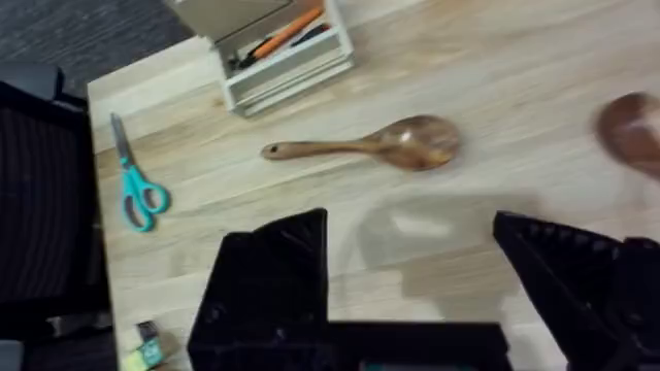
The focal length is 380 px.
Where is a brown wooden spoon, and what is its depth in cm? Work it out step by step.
Location: (416, 143)
Opposite edges: (277, 143), (458, 143)
Span in the image = 458 - 277 = 181 px
True span ~ 23.5 cm
Depth = focal length * true span / span in the image = 380 * 23.5 / 181 = 49.3 cm
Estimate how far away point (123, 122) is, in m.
0.63
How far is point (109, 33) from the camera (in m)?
1.85
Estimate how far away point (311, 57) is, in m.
0.52
